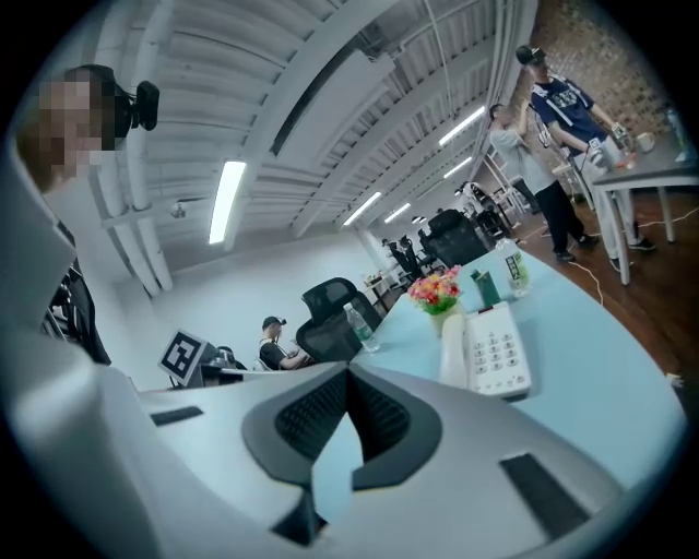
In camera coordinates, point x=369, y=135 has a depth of 2.2m.
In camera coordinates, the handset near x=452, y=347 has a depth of 0.3m.
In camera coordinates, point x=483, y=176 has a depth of 3.7m.
